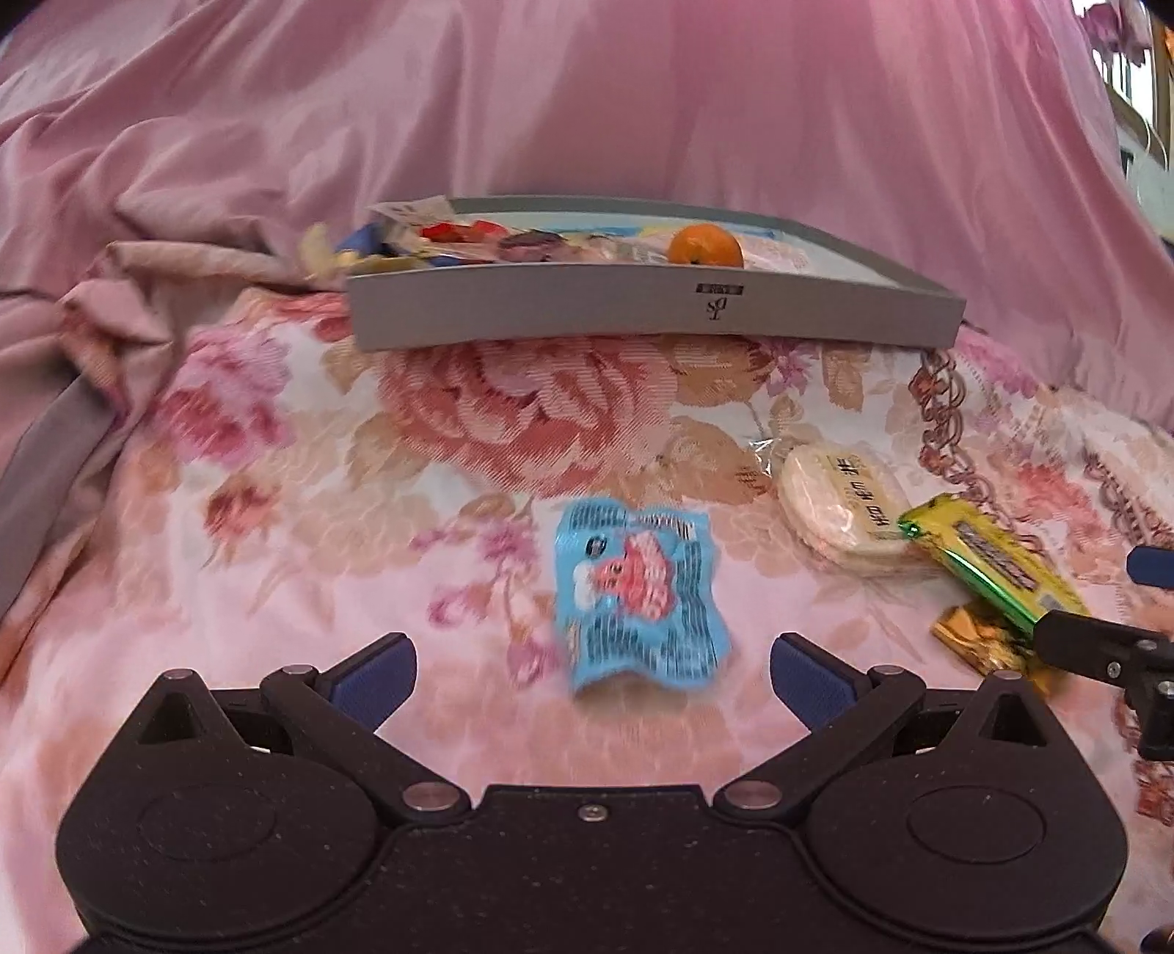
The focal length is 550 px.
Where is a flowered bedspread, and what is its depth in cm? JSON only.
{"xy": [307, 494], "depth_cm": 23.2}
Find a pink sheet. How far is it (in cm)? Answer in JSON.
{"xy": [947, 137], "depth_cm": 41.5}
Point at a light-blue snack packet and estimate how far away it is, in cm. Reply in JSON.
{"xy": [633, 601], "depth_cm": 19.0}
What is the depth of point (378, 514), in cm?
22.9
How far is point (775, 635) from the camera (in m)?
0.194
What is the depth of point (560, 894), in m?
0.046
